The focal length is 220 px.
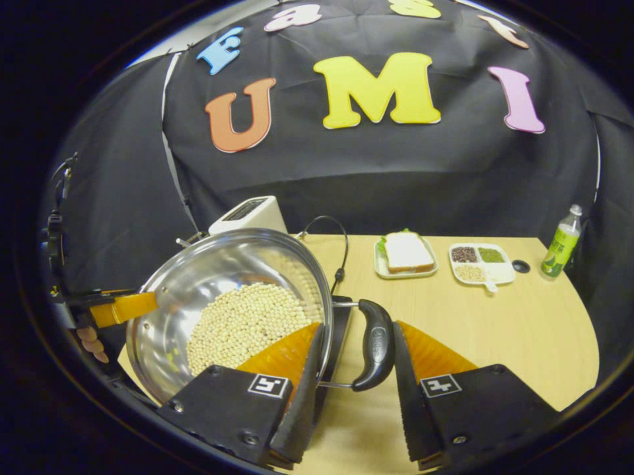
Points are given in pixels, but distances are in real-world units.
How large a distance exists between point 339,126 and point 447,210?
1.559 ft

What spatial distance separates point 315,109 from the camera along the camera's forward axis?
0.560m

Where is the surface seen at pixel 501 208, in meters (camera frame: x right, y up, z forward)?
(0.641, 0.125, 0.536)

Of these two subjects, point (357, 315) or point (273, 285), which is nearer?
point (273, 285)

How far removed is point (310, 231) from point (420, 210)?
40.6 centimetres

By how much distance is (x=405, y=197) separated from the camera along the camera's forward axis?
2.079 ft

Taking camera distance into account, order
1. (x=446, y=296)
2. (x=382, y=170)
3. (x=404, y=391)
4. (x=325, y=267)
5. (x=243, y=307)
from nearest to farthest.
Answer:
(x=404, y=391)
(x=243, y=307)
(x=446, y=296)
(x=325, y=267)
(x=382, y=170)

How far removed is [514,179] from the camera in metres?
0.459

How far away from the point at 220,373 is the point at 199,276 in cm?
25.0

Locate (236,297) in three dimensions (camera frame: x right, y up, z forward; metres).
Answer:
(-0.115, -0.092, 0.270)

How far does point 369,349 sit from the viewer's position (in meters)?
0.110

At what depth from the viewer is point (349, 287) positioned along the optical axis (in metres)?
0.457

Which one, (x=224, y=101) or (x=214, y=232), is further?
(x=224, y=101)

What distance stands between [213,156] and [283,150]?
12.41 inches

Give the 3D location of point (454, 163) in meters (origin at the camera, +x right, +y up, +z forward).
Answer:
(0.410, 0.267, 0.521)

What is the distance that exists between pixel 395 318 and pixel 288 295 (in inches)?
8.89

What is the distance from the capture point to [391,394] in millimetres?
213

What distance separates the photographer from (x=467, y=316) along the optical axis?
30.0 centimetres

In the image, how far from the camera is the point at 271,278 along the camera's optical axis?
0.894 ft

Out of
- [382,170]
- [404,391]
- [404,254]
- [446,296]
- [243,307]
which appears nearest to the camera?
[404,391]

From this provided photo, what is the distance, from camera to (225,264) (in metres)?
0.288

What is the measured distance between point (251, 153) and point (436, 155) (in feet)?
2.031
